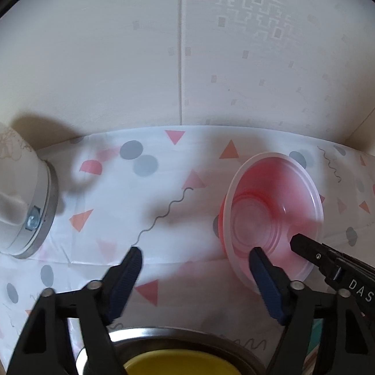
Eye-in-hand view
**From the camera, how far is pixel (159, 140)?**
Approx. 22.1 centimetres

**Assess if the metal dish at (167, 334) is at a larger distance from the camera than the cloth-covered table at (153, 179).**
No

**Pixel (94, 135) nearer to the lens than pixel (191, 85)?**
No

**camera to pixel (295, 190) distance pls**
Approx. 14.6 centimetres

